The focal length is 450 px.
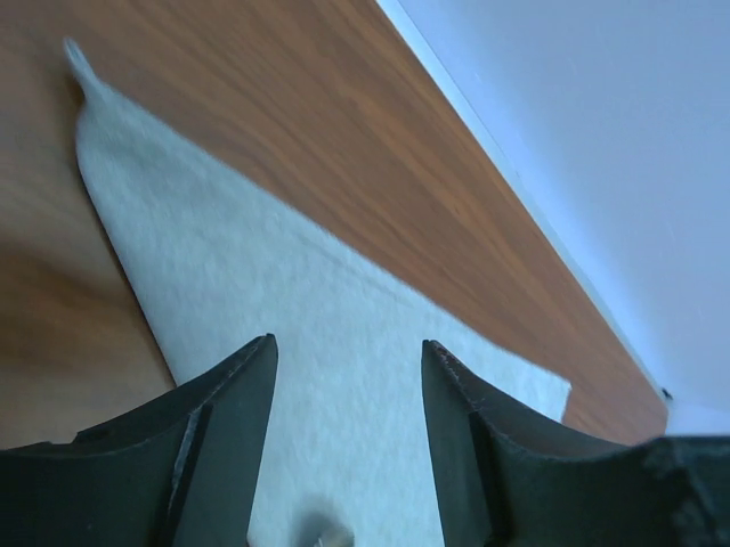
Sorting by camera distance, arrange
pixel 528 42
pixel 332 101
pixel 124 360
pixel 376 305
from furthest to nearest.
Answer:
1. pixel 528 42
2. pixel 376 305
3. pixel 332 101
4. pixel 124 360

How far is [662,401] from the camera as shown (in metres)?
0.773

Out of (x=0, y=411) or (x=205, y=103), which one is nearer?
(x=0, y=411)

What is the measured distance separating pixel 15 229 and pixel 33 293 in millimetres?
23

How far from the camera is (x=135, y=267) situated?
175 mm

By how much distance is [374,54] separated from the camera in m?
0.259

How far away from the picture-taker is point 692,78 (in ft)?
0.879

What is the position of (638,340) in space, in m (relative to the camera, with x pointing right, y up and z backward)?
(0.389, -0.092, -0.645)

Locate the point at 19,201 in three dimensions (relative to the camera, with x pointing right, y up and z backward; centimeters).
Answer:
(-12.1, 2.6, -15.1)

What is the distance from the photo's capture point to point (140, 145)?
173 millimetres

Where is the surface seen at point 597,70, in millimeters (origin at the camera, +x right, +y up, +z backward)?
(148, 136, -289)

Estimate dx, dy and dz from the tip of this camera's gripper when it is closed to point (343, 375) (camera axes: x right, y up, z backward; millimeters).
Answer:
(-8, -32, -106)

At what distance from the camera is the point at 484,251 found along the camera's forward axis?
350 millimetres

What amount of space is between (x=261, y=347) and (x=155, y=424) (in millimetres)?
55

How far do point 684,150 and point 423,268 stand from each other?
0.688ft

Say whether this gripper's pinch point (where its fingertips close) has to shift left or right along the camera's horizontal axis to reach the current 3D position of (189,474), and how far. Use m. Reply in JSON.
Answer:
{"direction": "left", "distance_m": 0.024}

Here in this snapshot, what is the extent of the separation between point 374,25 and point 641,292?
0.444 meters

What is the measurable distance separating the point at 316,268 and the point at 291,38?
0.117m

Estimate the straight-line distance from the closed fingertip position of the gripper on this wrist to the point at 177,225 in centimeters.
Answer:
9.5

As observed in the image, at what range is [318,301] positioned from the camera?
0.786 ft

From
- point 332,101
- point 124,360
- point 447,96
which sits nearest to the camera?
point 124,360

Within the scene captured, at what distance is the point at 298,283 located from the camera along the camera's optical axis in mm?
229

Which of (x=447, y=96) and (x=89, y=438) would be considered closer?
(x=89, y=438)

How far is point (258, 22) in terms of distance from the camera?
0.208 m

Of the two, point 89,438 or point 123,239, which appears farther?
point 123,239

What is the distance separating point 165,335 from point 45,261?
51mm

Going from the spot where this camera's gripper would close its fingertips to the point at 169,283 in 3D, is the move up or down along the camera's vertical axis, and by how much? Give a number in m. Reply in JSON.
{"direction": "up", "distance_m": 0.022}
